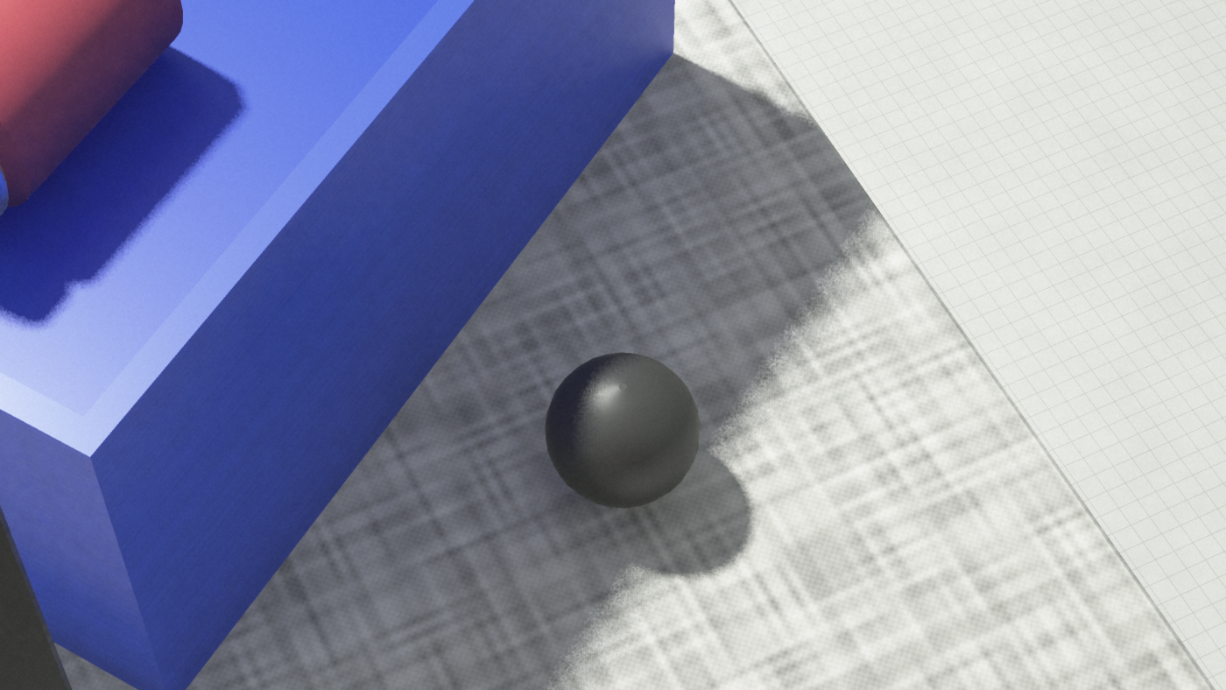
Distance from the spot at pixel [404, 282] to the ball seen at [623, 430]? 7.0 cm.
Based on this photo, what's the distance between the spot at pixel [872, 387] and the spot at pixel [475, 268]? 11.6 cm.
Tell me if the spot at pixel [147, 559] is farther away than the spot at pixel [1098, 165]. No.
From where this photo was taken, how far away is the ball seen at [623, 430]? 63.7 cm.
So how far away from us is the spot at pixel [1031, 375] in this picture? 143.4 cm.
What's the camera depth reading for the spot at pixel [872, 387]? 69.1 cm.
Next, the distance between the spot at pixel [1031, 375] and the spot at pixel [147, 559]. 92.2 cm.
